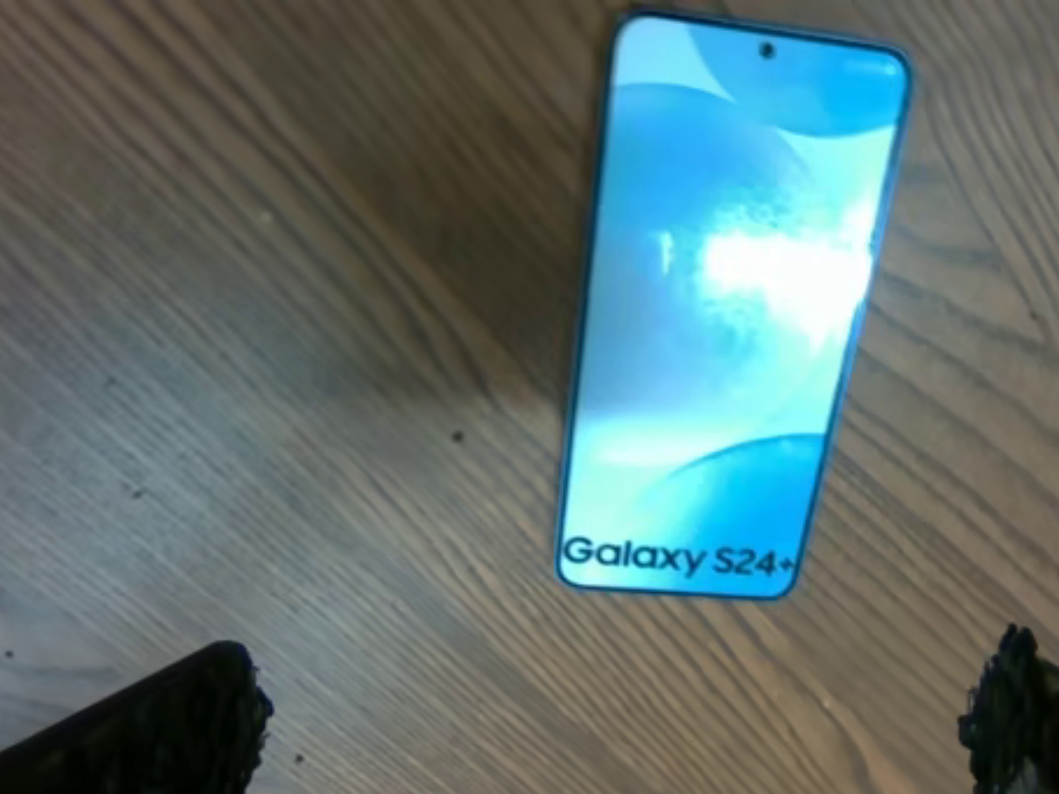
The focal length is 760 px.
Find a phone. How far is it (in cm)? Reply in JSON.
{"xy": [755, 112], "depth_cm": 18.3}
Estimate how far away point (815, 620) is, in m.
0.25
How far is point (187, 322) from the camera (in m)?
0.20
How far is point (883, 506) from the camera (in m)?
0.24
